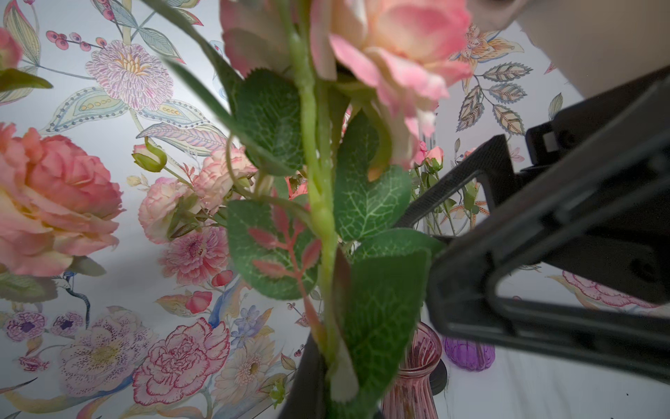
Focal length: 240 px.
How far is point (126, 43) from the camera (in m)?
0.360
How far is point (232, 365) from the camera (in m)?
0.481
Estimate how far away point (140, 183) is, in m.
0.381
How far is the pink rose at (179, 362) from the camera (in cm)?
45.7
